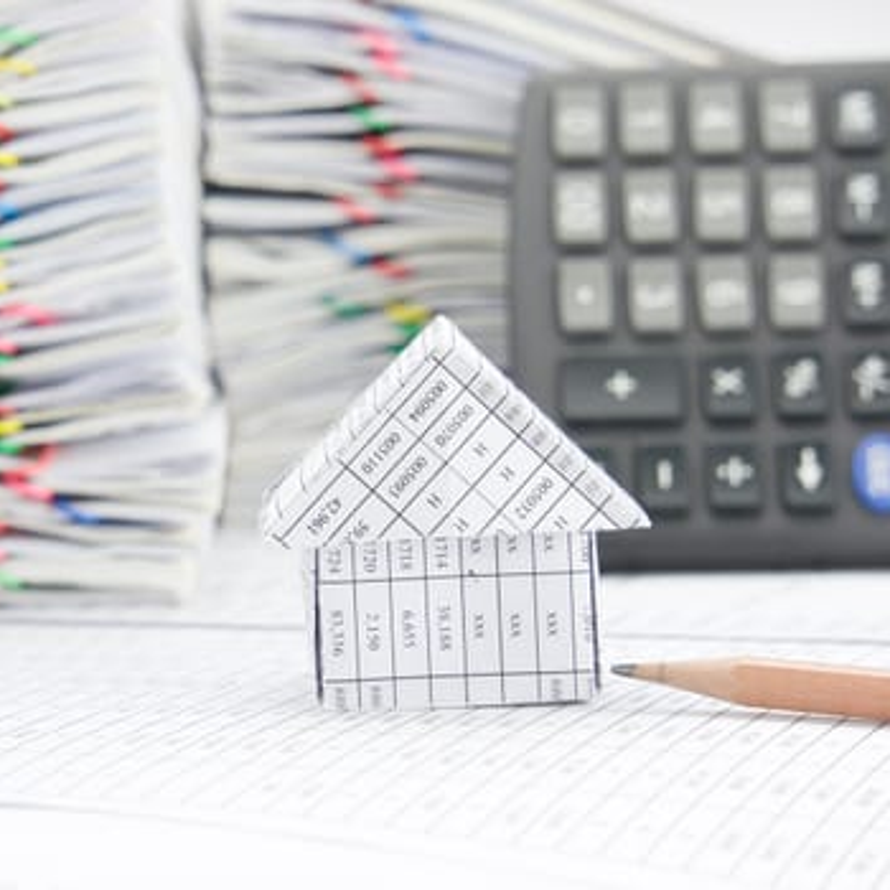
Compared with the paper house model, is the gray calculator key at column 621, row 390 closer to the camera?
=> no
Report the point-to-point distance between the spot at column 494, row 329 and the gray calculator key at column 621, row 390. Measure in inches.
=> 1.7
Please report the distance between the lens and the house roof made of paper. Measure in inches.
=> 15.1
